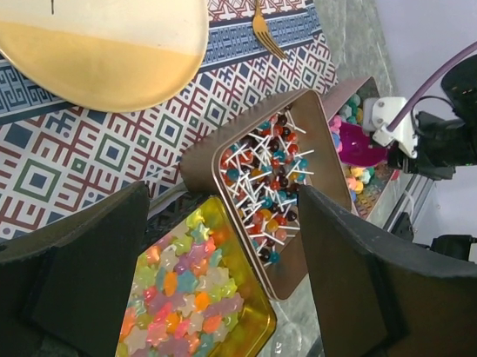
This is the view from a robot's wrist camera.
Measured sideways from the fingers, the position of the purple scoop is 177 mm right.
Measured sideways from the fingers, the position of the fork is 33 mm right.
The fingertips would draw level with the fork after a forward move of 305 mm.
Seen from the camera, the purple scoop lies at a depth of 477 mm.
